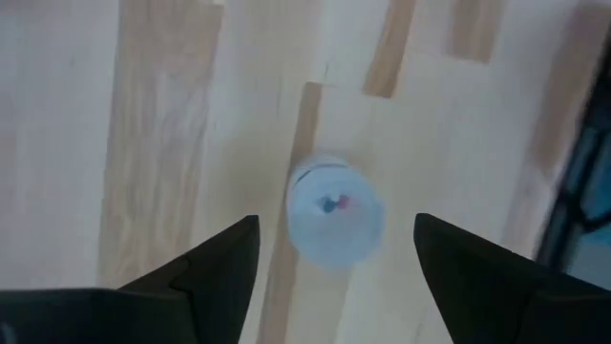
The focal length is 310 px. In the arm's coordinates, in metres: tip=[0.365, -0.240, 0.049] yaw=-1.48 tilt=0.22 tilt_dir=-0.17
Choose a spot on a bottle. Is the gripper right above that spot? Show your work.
Bottle: at (334, 212)
Spot straight below the gripper: (337, 229)
Gap right in the picture ≈ -0.002 m
Gap up in the picture ≈ 0.009 m
Picture right, in the arm's axes = (cos(yaw), sin(yaw)) = (cos(-1.48), sin(-1.48)) = (0.091, -0.996)
Picture up, in the arm's axes = (-sin(yaw), cos(yaw)) = (0.996, 0.091)
Move = gap right · picture right + gap up · picture up = -0.002 · (0.091, -0.996) + 0.009 · (0.996, 0.091) = (0.009, 0.003) m
Target = tip + move = (0.365, -0.240) + (0.009, 0.003) = (0.374, -0.237) m
Length of the move = √(0.009² + 0.003²) = 0.009 m
Lined up (within 0.02 m)? 0.009 < 0.02, so yes
